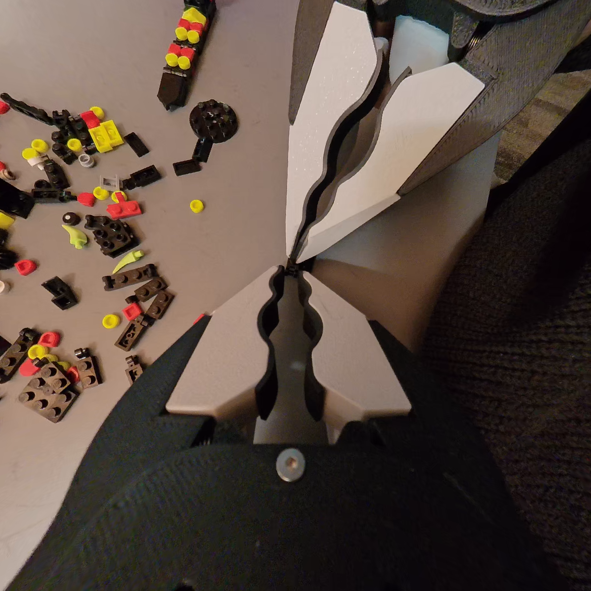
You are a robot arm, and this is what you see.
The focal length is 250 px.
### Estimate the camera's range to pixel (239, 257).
15.7 centimeters

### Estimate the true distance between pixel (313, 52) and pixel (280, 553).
14.9 centimeters

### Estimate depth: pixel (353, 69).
9.4 centimeters

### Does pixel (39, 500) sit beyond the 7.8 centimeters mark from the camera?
Yes

